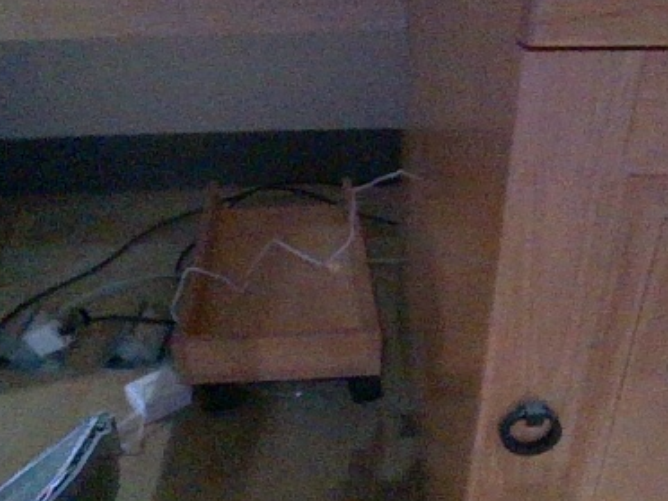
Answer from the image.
- Quick one: depth of the spot at pixel (403, 478)?
1. 16 in
2. 32 in
- 2. 32 in
- the spot at pixel (153, 300) or the spot at pixel (534, 92) nearer to camera
1. the spot at pixel (153, 300)
2. the spot at pixel (534, 92)
- 2. the spot at pixel (534, 92)
- What depth does the camera see the spot at pixel (641, 428) at?
1. 32 in
2. 5 in
3. 18 in
4. 10 in
- 3. 18 in
- If I'm looking through this camera, how far away is the spot at pixel (600, 157)?
1. 14 in
2. 64 in
3. 30 in
4. 136 in
- 1. 14 in
- Could you estimate how far the spot at pixel (647, 232) is from the camera?
1. 29 in
2. 15 in
3. 54 in
- 2. 15 in
- Depth reading at the spot at pixel (273, 248)?
1. 29 in
2. 18 in
3. 48 in
- 3. 48 in
